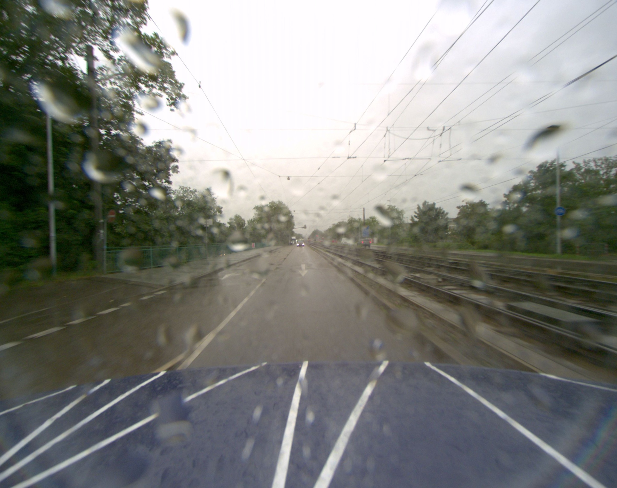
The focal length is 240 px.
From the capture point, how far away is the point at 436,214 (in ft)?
107

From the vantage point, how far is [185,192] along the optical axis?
845 inches

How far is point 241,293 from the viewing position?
7.86m

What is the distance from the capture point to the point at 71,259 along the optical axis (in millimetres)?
11557

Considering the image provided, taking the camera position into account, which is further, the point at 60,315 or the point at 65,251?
the point at 65,251

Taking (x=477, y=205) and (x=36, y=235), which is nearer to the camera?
(x=36, y=235)

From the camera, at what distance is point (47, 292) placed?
8.60 metres

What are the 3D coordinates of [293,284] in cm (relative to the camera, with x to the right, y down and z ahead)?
(-58, 153, 906)

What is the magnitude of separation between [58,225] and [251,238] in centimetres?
4918

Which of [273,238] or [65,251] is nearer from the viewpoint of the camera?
[65,251]

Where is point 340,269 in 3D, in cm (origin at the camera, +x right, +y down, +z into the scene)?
(162, 129, 1229)

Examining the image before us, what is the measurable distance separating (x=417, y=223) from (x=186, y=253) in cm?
2991

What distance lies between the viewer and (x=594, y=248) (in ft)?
60.9

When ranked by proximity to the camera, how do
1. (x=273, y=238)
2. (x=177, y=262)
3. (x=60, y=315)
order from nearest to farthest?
1. (x=60, y=315)
2. (x=177, y=262)
3. (x=273, y=238)

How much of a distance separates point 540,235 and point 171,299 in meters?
32.0

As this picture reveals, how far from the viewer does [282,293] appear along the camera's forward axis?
755 centimetres

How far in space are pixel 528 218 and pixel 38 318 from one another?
3433cm

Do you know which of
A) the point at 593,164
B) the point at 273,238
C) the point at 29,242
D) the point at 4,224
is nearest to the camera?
the point at 4,224

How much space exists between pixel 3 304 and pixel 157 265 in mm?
7168

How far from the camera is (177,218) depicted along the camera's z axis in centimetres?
1933

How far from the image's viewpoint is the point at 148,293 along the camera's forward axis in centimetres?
840

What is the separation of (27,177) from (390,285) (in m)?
15.9

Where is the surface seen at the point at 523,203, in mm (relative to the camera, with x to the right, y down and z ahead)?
(22554, -4298, 25222)
